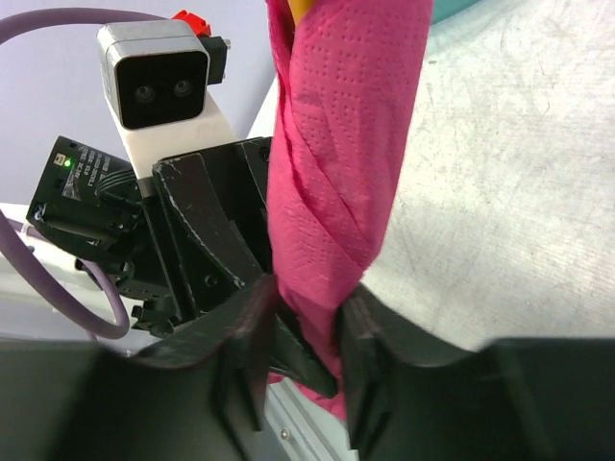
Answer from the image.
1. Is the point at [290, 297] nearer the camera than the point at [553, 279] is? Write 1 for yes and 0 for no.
1
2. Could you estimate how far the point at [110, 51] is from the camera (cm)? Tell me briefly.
About 15.0 cm from the camera.
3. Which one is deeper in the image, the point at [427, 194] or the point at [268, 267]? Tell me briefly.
The point at [427, 194] is deeper.
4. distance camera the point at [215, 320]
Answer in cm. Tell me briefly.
I'd estimate 9.4 cm.
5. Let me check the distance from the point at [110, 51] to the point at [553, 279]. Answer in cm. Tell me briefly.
Looks like 29.3 cm.
